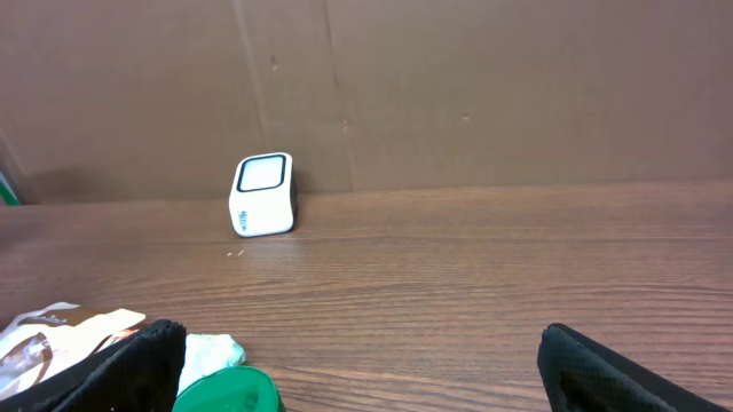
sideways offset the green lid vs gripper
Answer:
7.2 centimetres to the left.
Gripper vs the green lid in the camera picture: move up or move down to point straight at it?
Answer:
Down.
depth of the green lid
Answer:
~20.9 centimetres.
